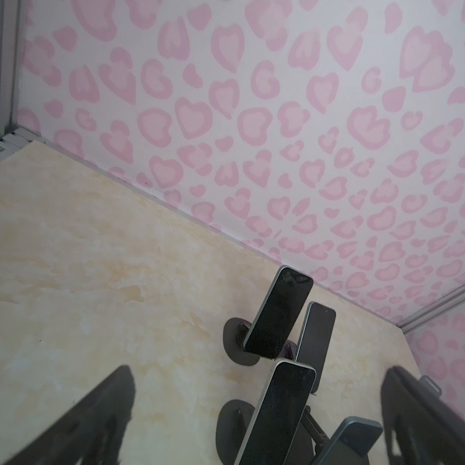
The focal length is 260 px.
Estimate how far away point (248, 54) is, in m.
0.45
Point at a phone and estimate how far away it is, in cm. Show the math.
Position in the image: (291, 285)
Edges: (258, 354), (298, 271)
Span in the image = √((298 − 258)² + (354 − 271)²) = 92 px
Real span ≈ 14.4 cm
Distance = focal length × real span / span in the image = 260 × 14.4 / 92 = 40.7 cm
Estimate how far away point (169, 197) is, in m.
0.61
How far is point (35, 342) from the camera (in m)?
0.31
